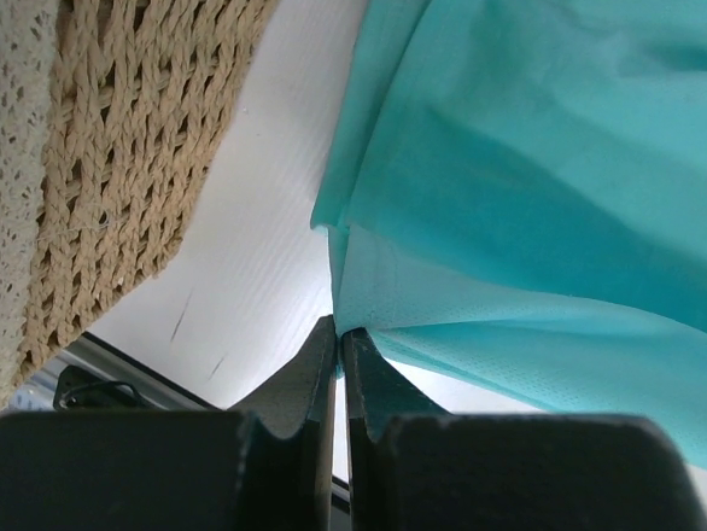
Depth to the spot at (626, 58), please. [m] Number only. 0.213
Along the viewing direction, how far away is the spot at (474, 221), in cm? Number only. 25.2
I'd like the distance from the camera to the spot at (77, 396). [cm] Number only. 42.7
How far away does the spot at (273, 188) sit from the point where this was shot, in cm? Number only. 27.5
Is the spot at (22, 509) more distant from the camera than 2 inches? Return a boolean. false
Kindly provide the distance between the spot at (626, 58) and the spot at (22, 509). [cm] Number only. 25.8
